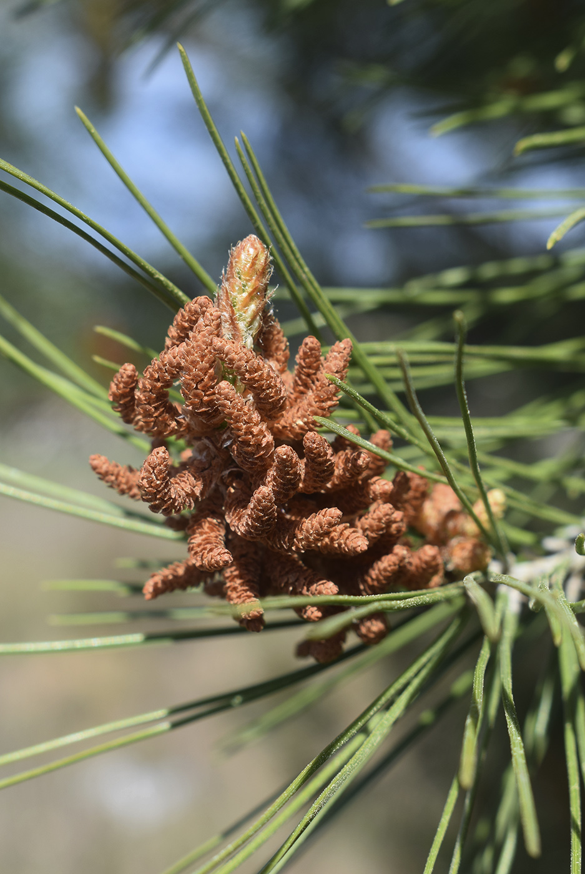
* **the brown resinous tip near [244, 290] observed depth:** 0.097 metres
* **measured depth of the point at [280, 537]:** 0.100 metres
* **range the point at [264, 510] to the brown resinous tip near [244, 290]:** 0.029 metres
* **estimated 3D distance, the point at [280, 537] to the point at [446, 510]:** 0.037 metres
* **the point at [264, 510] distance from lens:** 0.091 metres
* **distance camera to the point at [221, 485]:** 0.107 metres
